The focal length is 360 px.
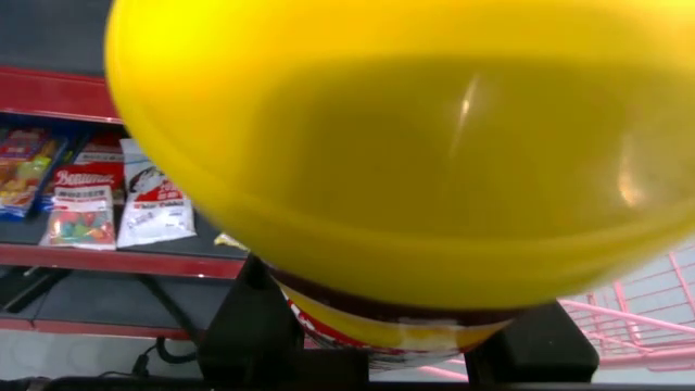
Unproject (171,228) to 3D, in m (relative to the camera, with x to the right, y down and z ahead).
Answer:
(-0.331, 0.054, 0.669)

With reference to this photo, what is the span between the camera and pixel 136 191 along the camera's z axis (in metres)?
0.68

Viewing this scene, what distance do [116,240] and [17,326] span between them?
23.04 inches

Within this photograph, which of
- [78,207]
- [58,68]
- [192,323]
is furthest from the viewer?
[192,323]

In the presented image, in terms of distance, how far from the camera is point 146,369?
1.02 m

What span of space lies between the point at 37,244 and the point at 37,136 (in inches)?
9.25

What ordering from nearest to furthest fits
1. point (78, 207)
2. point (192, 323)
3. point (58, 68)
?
1. point (58, 68)
2. point (78, 207)
3. point (192, 323)

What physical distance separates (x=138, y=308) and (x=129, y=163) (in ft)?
1.71

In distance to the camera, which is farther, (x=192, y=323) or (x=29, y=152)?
(x=192, y=323)

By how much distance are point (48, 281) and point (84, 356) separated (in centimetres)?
24.4

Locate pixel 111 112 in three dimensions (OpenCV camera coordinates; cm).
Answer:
(-21.5, -8.1, 32.3)

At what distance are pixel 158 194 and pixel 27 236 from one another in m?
0.24

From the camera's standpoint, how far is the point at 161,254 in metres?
0.66

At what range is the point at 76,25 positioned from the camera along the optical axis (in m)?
0.34

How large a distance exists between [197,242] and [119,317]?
539 mm

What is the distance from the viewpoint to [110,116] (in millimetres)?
324

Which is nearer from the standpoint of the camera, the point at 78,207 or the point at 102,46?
the point at 102,46

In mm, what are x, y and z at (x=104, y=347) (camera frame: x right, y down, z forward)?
(-712, 431, 1047)

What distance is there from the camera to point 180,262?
26.52 inches

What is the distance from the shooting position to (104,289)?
1017 millimetres

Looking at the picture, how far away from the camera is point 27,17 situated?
34.2 cm

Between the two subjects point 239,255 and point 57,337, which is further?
point 57,337

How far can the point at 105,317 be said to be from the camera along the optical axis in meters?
1.00
